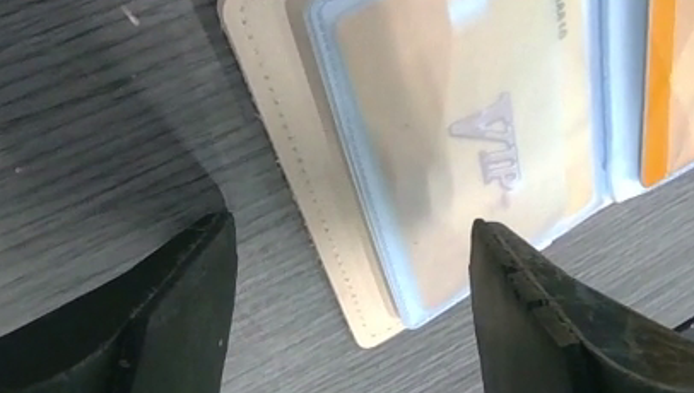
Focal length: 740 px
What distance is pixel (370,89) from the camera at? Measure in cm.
It's about 14.1 centimetres away.
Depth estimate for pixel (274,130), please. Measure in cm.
Its depth is about 14.1 centimetres.
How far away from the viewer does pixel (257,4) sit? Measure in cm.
Approximately 12.5 centimetres.
